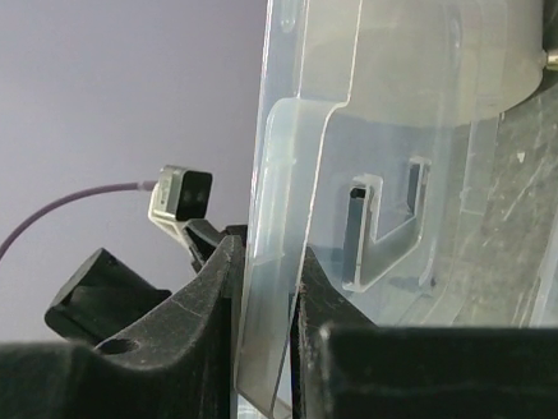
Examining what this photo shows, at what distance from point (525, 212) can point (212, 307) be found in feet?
1.584

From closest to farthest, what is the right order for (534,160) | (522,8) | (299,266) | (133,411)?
(133,411) < (299,266) < (522,8) < (534,160)

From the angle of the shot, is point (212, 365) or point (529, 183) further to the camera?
point (529, 183)

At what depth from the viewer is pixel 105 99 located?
79.1cm

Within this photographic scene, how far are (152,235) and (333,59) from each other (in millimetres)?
720

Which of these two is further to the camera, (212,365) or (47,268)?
(47,268)

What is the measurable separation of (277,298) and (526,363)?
0.082 m

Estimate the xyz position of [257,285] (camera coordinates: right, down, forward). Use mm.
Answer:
(-5, 17, 113)

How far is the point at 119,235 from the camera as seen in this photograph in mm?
787

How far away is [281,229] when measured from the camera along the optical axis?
0.110 meters

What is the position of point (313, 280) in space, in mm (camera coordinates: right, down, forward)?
(7, 15, 108)

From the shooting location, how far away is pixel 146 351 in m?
0.070

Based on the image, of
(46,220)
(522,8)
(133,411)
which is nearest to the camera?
(133,411)

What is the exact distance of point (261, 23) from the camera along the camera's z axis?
824 millimetres

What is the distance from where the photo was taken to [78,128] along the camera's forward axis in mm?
785

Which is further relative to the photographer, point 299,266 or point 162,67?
point 162,67

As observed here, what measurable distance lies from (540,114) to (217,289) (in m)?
0.494

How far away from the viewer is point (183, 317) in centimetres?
8.9

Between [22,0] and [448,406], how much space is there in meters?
0.907

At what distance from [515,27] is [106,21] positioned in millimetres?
623

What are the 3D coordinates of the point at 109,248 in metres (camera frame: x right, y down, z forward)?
(-0.262, 0.060, 0.785)

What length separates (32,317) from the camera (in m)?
0.773

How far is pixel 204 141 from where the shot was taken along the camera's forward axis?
0.814 meters
